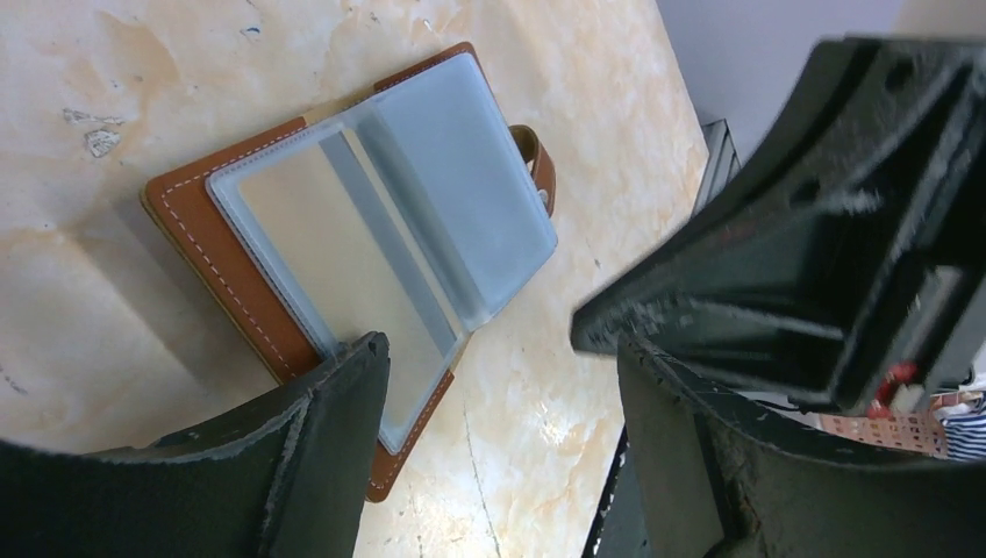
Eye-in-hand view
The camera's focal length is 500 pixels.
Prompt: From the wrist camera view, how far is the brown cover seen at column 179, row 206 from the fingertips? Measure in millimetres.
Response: 89 millimeters.

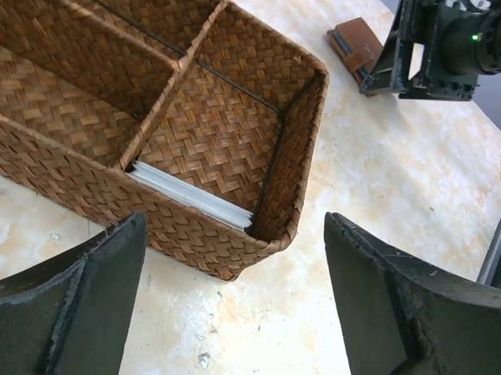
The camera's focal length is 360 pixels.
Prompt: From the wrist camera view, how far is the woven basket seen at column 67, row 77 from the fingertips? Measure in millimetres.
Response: 211 millimeters.

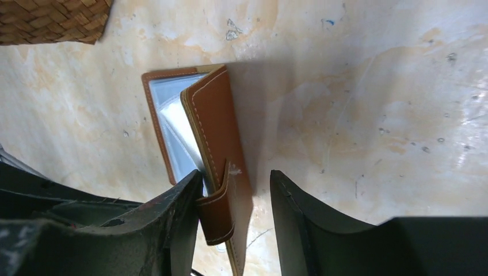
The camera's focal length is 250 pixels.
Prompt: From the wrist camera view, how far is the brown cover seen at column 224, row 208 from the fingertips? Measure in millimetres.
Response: 30 millimeters.

